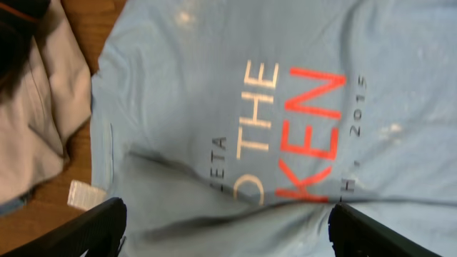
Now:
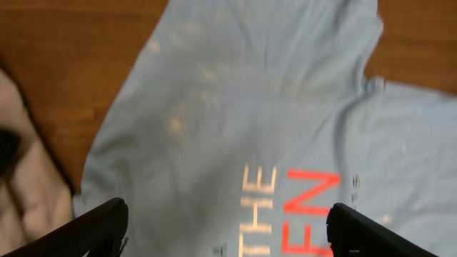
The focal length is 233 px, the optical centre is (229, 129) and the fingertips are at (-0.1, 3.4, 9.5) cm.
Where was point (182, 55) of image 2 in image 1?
out of view
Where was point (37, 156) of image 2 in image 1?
[64, 32]
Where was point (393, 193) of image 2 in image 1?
[404, 100]
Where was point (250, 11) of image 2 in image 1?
out of view
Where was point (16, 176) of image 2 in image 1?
[47, 47]
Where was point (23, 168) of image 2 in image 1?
[52, 40]
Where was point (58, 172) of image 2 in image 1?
[80, 50]
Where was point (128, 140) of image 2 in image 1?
[141, 29]
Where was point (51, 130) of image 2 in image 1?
[78, 19]
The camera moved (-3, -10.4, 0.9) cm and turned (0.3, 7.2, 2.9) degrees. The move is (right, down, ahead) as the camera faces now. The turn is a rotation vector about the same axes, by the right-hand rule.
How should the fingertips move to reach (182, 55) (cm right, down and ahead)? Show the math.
Same point in image 1: out of view, so can't triangulate
Depth by eye ~ 21.7 cm
Right of the camera = (x - centre x) * depth / focal length = (182 - 229) * 21.7 / 233 = -4.4 cm
Down from the camera = (y - centre y) * depth / focal length = (55 - 129) * 21.7 / 233 = -6.9 cm
From the fingertips = (right, down, depth) - fingertips = (-4.4, -6.9, 21.7) - (-0.1, 3.4, 9.5) = (-4.3, -10.3, 12.2) cm
Between the fingers? no
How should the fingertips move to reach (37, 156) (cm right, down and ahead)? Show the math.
Same point in image 1: (64, 32)
Lens distortion: small
Corrected for the turn = (64, 32) rotated by (-0.3, -7.2, -2.9) degrees = (10, 33)
Shift in y = 33 - 156 = -123 px
Pixels from centre = 33 - 129 = -96 px
Depth = (focal length * move down - pixels from centre * move ahead) / shift = (233 * (-10.4) - (-96) * 0.9) / (-123) = (-2423.2 - (-86.4)) / (-123) = -2336.8 / (-123) = 19.0 cm
Right of the camera ~ -15.9 cm
Down from the camera ~ 2.3 cm
From the fingertips = (right, down, depth) - fingertips = (-15.9, 2.3, 19.0) - (-0.1, 3.4, 9.5) = (-15.8, -1.1, 9.5) cm
Between the fingers? no
